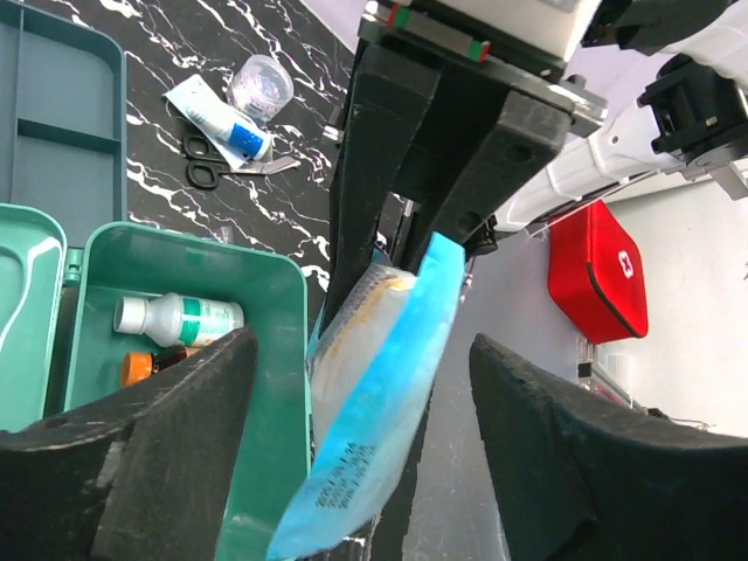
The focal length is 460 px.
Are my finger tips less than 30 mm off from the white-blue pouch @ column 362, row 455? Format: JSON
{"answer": false}
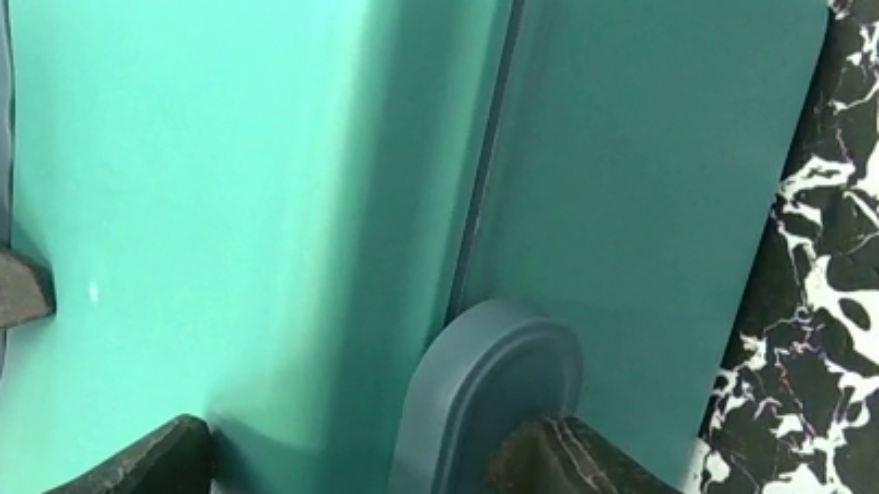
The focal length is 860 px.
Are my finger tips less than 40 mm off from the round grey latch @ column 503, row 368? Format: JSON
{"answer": true}
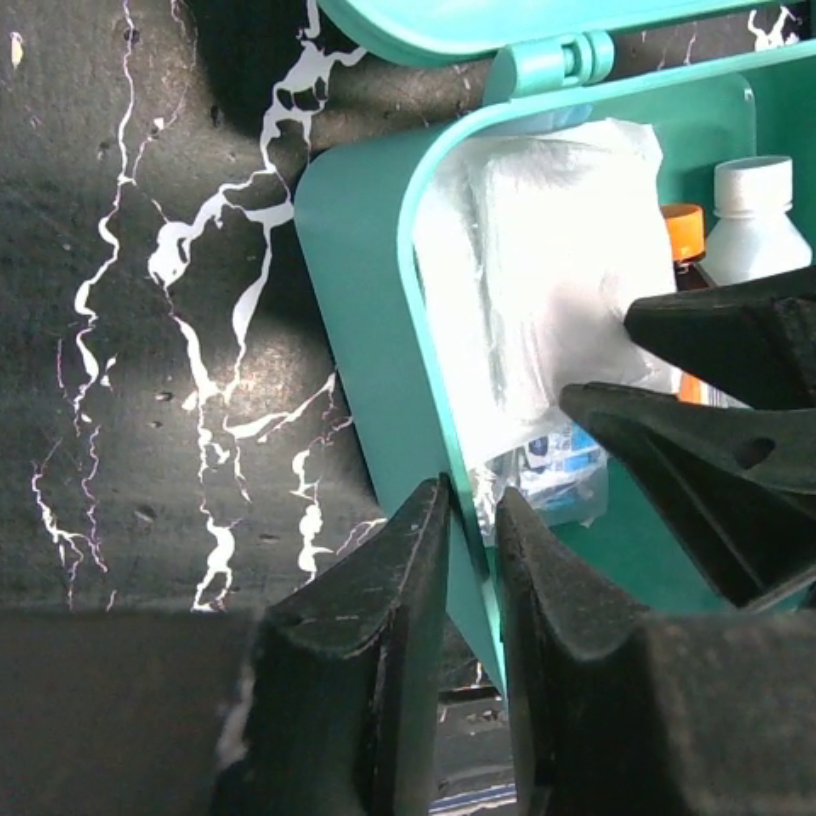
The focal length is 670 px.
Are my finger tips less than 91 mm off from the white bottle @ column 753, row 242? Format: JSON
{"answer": false}
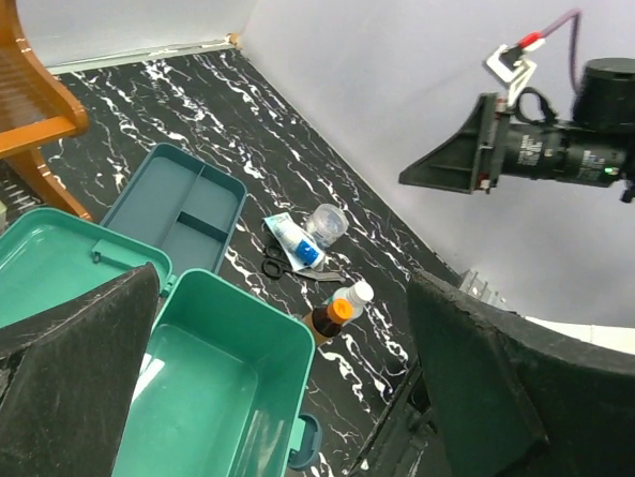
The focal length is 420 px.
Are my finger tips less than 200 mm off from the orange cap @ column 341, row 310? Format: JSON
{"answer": false}
